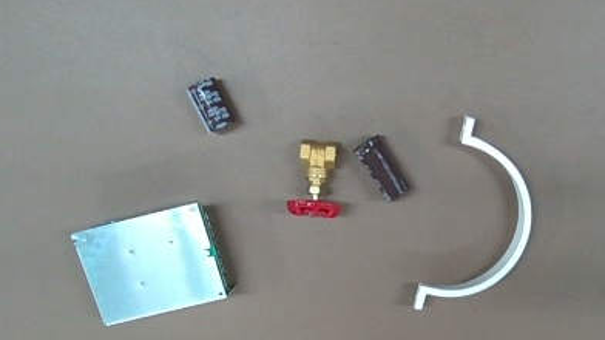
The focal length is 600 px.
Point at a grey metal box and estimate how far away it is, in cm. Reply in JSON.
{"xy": [150, 261], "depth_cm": 58.1}
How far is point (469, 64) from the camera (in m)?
0.578
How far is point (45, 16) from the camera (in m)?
0.565
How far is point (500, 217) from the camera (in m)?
0.613
